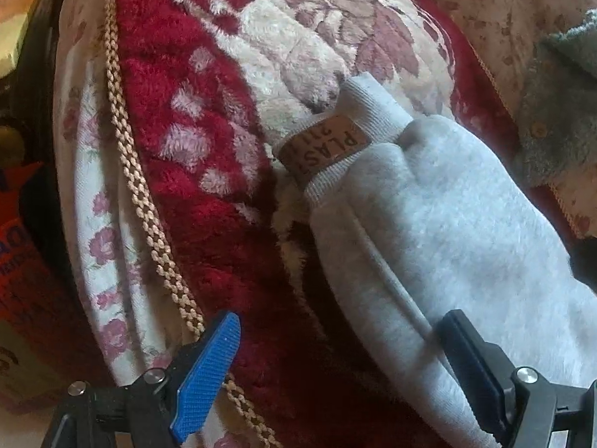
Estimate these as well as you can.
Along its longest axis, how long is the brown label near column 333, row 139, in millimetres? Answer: about 45 millimetres
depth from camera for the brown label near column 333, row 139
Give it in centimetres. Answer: about 15.8 centimetres
